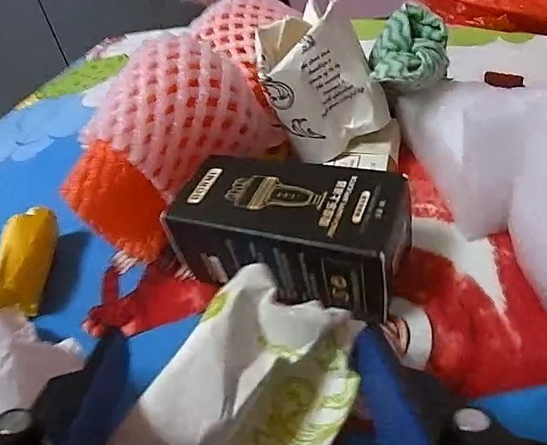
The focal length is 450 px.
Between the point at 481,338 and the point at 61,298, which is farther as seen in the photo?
the point at 61,298

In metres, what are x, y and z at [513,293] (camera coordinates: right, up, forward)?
(0.091, -0.026, 0.150)

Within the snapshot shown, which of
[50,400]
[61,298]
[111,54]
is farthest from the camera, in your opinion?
[111,54]

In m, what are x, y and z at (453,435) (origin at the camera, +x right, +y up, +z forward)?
(0.034, -0.039, 0.072)

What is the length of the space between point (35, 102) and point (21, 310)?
29.1 cm

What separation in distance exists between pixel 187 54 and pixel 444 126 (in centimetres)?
11.1

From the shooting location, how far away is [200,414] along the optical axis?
96mm

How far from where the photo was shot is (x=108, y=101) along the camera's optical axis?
17.3 cm

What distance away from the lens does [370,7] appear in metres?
0.95

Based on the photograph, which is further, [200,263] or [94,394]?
[200,263]

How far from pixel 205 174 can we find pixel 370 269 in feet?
0.25

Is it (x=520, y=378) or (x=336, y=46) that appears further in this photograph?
(x=336, y=46)

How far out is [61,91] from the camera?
1.304 feet

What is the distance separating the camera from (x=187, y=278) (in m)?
0.19

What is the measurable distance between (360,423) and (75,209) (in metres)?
0.13

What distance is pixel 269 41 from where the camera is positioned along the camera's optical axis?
19.2 cm

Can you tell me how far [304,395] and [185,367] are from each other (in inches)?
1.33

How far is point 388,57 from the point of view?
182mm

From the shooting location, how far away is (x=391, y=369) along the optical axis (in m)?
0.09

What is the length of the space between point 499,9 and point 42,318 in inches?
14.62

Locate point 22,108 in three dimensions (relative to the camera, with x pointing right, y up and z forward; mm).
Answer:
(-255, 117, 396)

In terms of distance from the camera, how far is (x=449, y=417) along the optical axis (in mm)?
77

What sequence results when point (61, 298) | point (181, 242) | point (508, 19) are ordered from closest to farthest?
point (181, 242) → point (61, 298) → point (508, 19)
